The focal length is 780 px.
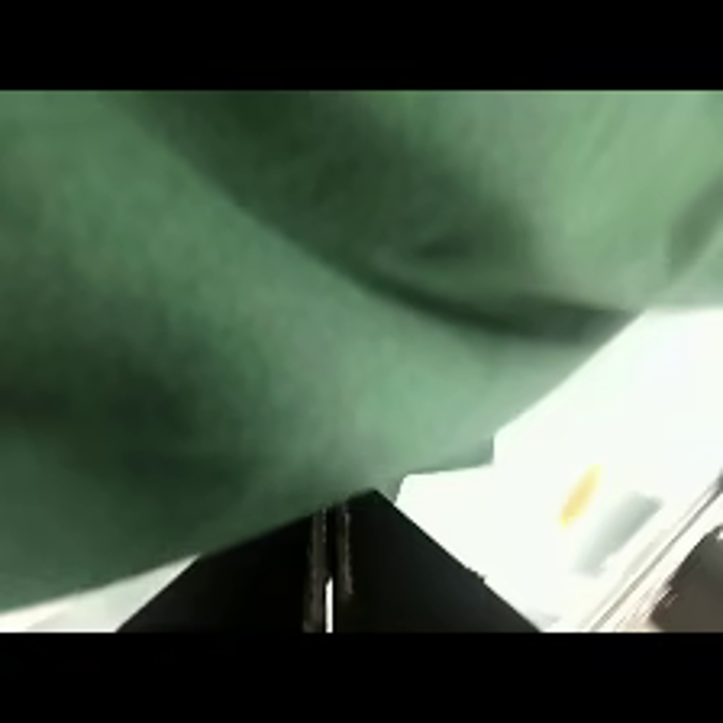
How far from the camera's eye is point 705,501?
0.467 metres

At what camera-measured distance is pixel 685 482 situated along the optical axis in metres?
0.405

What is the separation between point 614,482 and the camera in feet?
1.039

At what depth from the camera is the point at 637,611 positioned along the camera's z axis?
0.501 metres

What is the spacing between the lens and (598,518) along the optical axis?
0.327 meters

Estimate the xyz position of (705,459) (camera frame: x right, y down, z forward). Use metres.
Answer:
(0.194, 0.045, 0.408)

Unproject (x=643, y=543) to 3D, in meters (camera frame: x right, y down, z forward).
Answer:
(0.162, 0.090, 0.409)

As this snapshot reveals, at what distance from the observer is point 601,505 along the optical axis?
0.321 meters

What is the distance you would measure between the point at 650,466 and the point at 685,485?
0.273 feet

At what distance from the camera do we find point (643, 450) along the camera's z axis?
0.321m

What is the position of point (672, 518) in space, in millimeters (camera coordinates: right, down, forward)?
(185, 79, 427)

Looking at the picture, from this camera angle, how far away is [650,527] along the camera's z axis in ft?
1.317

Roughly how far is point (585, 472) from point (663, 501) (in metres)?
0.130

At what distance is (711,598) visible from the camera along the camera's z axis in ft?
1.773
